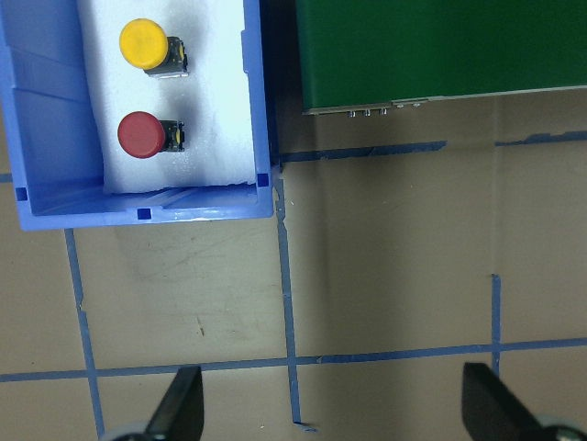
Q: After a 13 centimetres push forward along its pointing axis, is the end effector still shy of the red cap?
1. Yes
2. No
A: 1. Yes
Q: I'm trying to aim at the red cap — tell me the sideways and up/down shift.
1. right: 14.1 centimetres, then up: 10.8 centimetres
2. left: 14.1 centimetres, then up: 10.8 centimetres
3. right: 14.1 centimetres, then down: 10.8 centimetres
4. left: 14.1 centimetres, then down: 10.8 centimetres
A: 2. left: 14.1 centimetres, then up: 10.8 centimetres
